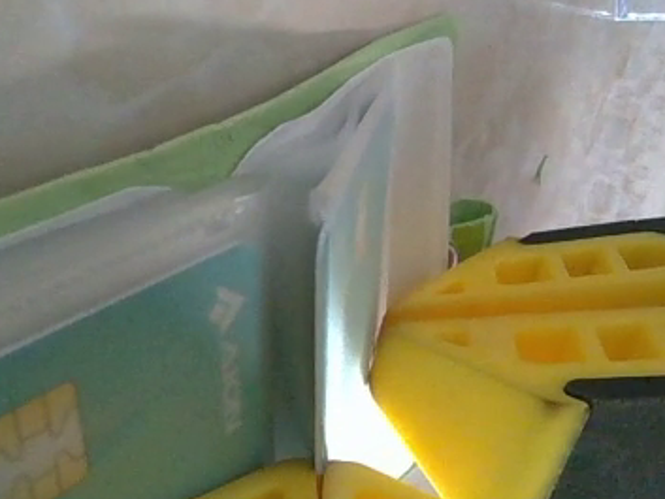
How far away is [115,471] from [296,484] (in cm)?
2.1

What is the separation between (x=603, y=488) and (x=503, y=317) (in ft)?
0.105

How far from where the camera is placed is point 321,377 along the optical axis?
9.4 centimetres

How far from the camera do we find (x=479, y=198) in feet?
0.586

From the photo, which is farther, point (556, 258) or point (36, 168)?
point (556, 258)

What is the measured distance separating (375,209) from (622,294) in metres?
0.051

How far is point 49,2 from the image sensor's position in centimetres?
6.7

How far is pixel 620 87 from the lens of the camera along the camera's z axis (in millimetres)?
281

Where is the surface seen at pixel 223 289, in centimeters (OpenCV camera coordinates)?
(-1.2, 0.4, 7.9)

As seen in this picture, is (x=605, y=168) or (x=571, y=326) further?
(x=605, y=168)

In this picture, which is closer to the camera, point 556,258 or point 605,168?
point 556,258

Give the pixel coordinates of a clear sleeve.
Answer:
[373,208]

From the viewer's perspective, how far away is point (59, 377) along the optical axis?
0.211 feet

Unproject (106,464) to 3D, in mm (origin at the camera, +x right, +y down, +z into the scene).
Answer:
(-22, 21, 71)

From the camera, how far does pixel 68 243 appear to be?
6.8cm

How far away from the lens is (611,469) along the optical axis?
0.107 m

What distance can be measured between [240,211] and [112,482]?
31mm

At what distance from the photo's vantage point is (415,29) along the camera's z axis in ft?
0.424
